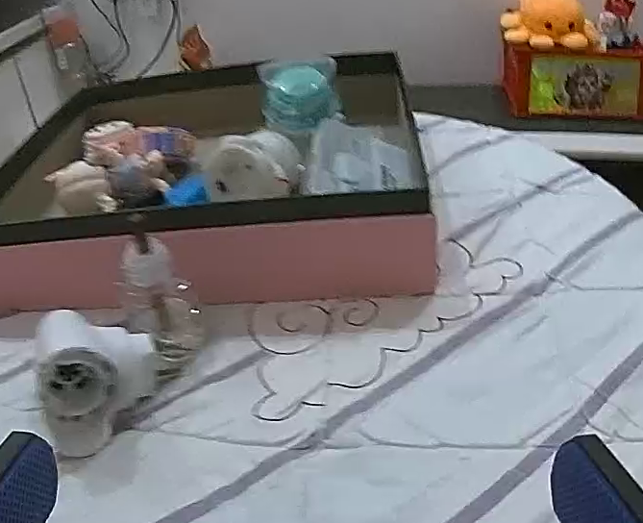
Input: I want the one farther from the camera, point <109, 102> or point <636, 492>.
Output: point <109, 102>
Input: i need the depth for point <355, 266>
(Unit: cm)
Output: 29.1 cm
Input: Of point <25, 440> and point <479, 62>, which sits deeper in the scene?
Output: point <479, 62>
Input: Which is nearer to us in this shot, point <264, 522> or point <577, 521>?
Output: point <577, 521>
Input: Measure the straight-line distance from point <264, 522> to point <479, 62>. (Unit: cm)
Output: 135.0 cm
